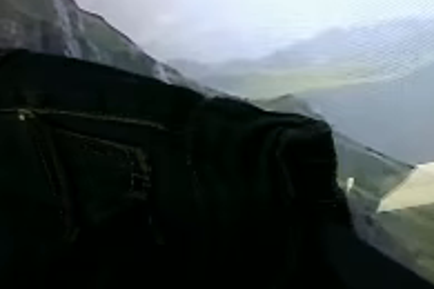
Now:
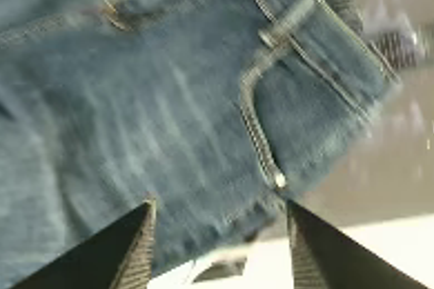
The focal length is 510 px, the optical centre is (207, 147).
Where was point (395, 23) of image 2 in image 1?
out of view
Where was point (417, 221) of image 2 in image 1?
out of view
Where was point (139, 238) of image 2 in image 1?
on the gripper
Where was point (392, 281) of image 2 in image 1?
on the gripper
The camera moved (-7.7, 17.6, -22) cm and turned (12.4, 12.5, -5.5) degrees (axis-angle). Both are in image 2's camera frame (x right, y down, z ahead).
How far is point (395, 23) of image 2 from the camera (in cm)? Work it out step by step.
Same point in image 1: out of view, so can't triangulate
Estimated depth: about 40.7 cm
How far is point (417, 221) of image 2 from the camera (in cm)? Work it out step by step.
Same point in image 1: out of view, so can't triangulate
Estimated depth: about 42.0 cm
